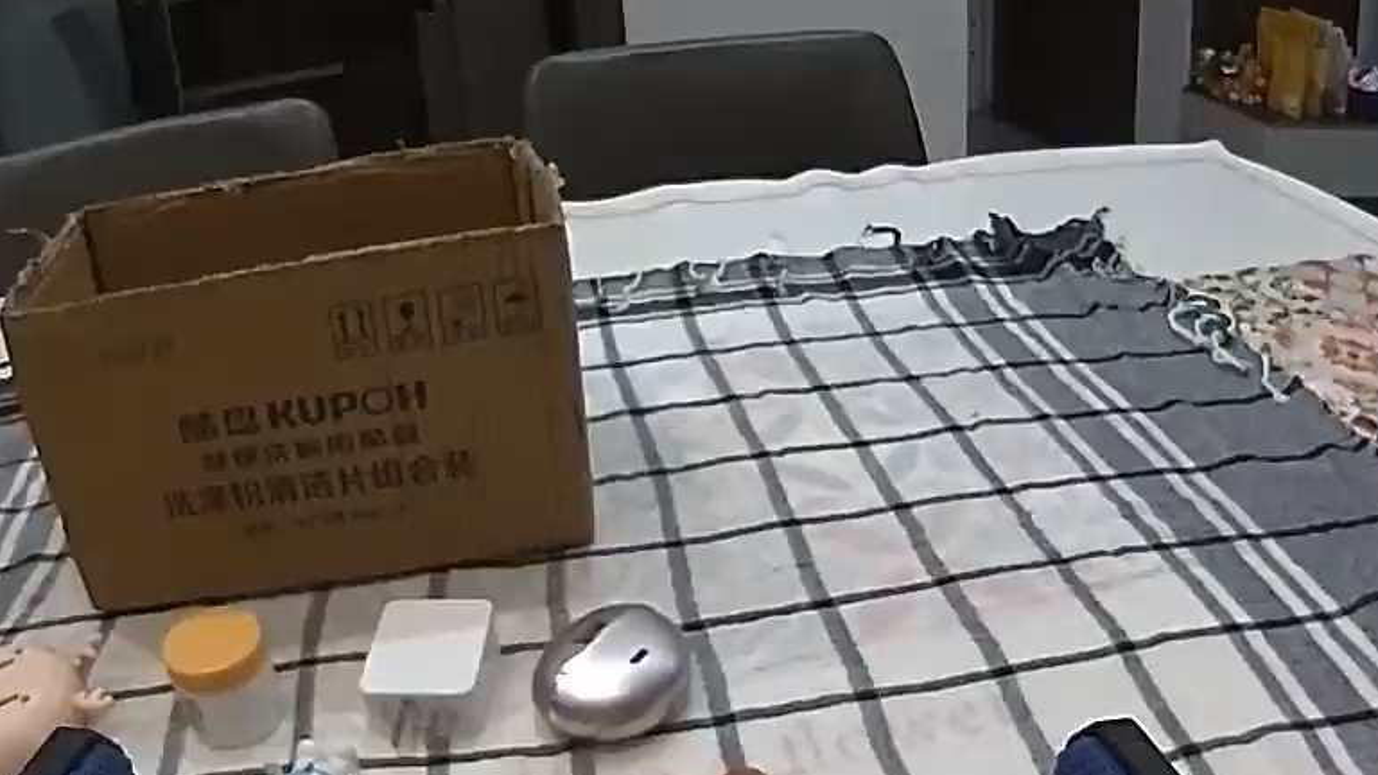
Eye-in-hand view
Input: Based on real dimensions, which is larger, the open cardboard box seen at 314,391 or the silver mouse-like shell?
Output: The open cardboard box
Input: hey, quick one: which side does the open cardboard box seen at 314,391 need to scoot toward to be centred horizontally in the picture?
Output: Right
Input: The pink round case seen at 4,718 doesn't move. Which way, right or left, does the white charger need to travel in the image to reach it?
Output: Left
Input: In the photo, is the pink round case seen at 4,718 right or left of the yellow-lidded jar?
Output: Left
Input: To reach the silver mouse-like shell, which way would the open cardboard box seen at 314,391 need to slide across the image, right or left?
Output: Right
